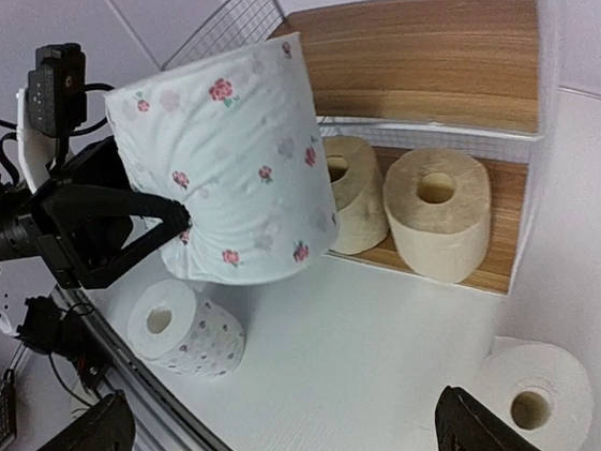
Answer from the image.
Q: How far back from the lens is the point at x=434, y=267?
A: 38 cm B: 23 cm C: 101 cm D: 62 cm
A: A
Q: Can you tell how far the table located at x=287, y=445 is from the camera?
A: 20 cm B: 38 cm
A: B
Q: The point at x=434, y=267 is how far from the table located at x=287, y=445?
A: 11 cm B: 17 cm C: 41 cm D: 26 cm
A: D
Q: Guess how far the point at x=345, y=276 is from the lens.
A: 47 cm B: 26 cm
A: A
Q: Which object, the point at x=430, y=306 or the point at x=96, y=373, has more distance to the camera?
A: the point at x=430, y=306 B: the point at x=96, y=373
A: B
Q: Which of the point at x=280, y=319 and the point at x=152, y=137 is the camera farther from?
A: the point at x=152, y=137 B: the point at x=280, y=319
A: B
